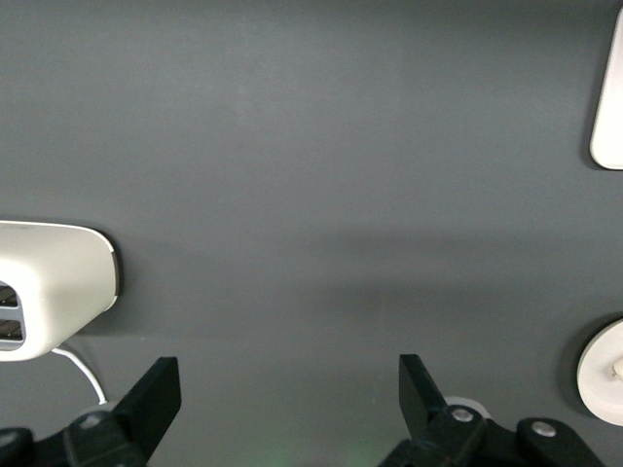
fingertip distance (the toaster): 384 millimeters
